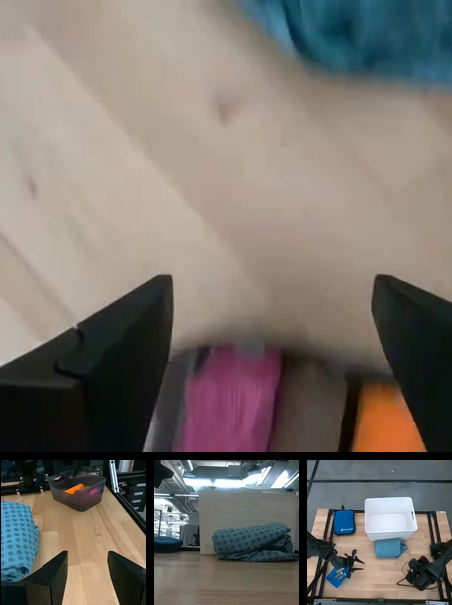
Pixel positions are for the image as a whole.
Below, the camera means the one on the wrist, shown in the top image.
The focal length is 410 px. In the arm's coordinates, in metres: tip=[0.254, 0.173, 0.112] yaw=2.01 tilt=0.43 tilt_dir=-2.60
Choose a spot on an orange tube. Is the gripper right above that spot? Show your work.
Orange tube: pixel (383, 412)
Spot straight below the gripper: (270, 271)
Error right in the image ≈ 0.060 m
Error up in the image ≈ -0.074 m
Image right, in the arm's axes = (cos(yaw), sin(yaw)) = (cos(2.01), sin(2.01)) = (-0.425, 0.905)
Image up, in the arm's axes = (-sin(yaw), cos(yaw)) = (-0.905, -0.425)
Move = error right × image right + error up × image up = 0.060 × (-0.425, 0.905) + (-0.074) × (-0.905, -0.425) = (0.041, 0.086) m
New position = tip + move = (0.254, 0.173) + (0.041, 0.086) = (0.295, 0.259) m
Distance to move = √(0.041² + 0.086²) = 0.095 m
Lined up (within 0.02 m)? 0.095 ≥ 0.02, so no
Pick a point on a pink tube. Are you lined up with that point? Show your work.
Pink tube: pixel (236, 395)
Spot straight below the gripper: (270, 271)
Error right in the image ≈ -0.018 m
Error up in the image ≈ -0.064 m
Image right, in the arm's axes = (cos(yaw), sin(yaw)) = (cos(2.01), sin(2.01)) = (-0.425, 0.905)
Image up, in the arm's axes = (-sin(yaw), cos(yaw)) = (-0.905, -0.425)
Move = error right × image right + error up × image up = -0.018 × (-0.425, 0.905) + (-0.064) × (-0.905, -0.425) = (0.066, 0.011) m
New position = tip + move = (0.254, 0.173) + (0.066, 0.011) = (0.320, 0.184) m
Distance to move = √(0.066² + 0.011²) = 0.067 m
Lined up (within 0.02 m)? 0.067 ≥ 0.02, so no
